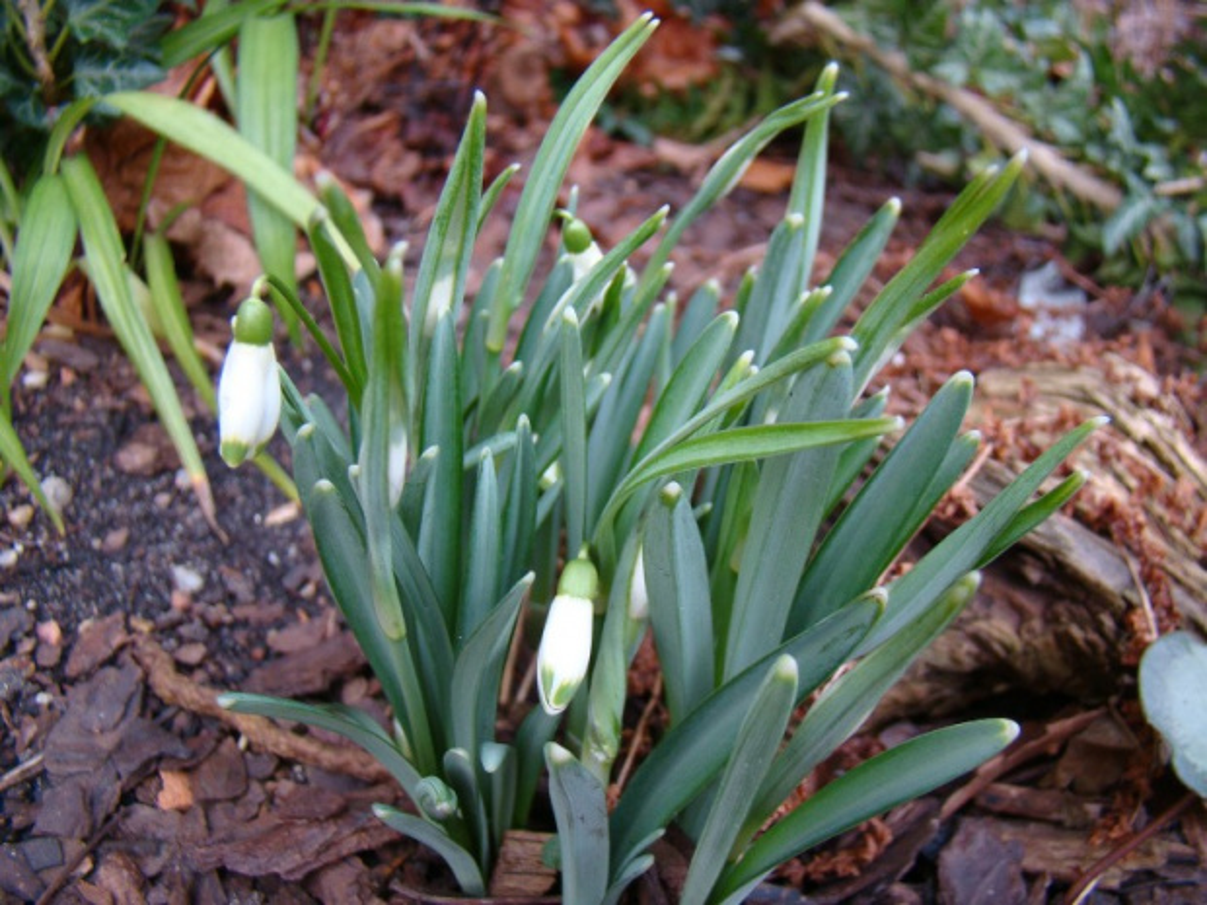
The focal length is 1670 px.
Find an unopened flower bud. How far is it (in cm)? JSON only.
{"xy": [248, 386], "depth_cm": 24.4}
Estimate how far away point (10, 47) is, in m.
0.360
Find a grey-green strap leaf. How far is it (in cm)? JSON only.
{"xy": [129, 316], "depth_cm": 33.8}
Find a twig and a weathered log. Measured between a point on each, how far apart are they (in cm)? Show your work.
Twig: at (248, 723), depth: about 31.7 cm
Weathered log: at (1079, 551), depth: about 33.5 cm
Difference across the image: about 16.6 cm
Depth difference = 33.5 - 31.7 = 1.8 cm
Straight-line distance = sqrt(difference across the image^2 + depth difference^2) = sqrt(16.6^2 + 1.8^2) = 16.7 cm
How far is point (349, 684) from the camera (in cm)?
33.4
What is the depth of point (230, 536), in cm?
35.5
